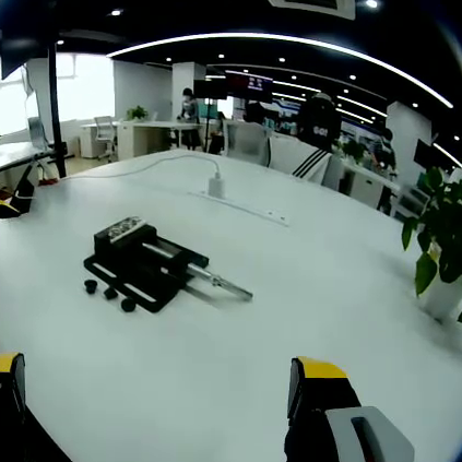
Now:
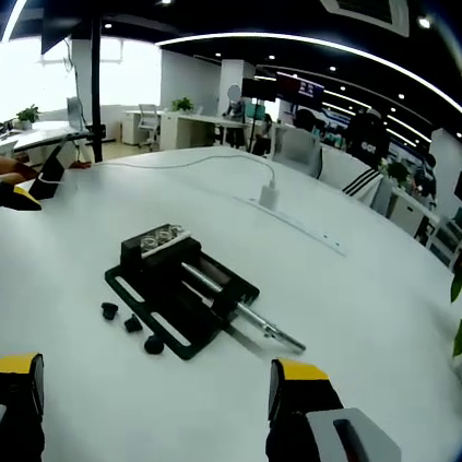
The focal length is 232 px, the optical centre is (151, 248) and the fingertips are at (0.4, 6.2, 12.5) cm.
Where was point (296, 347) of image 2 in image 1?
[245, 295]
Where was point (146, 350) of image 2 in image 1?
[123, 308]
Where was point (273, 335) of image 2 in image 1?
[219, 284]
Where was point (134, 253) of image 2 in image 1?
[105, 241]
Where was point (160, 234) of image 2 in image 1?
[123, 224]
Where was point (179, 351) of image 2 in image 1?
[148, 307]
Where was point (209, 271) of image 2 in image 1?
[165, 247]
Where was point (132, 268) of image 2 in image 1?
[104, 254]
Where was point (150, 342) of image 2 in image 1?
[125, 302]
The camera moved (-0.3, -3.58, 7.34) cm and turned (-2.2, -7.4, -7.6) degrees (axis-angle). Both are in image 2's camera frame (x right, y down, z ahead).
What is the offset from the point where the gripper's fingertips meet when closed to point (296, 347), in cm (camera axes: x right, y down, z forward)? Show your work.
Same point in image 1: (245, 295)
Lens distortion: too large to triangulate
Depth by eye ≈ 19.6 cm
Right of the camera ≈ 15.5 cm
Down from the camera ≈ 10.6 cm
From the fingertips = (right, down, depth) − fingertips = (15.5, 10.6, 19.6) − (0.4, 6.2, 12.5) = (15.1, 4.4, 7.1) cm
Between the fingers? no
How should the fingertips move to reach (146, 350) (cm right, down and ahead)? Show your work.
Same point in image 1: (123, 308)
Lens distortion: too large to triangulate
Depth by eye ≈ 20.7 cm
Right of the camera ≈ -0.4 cm
Down from the camera ≈ 9.7 cm
From the fingertips = (right, down, depth) − fingertips = (-0.4, 9.7, 20.7) − (0.4, 6.2, 12.5) = (-0.8, 3.5, 8.2) cm
Between the fingers? no
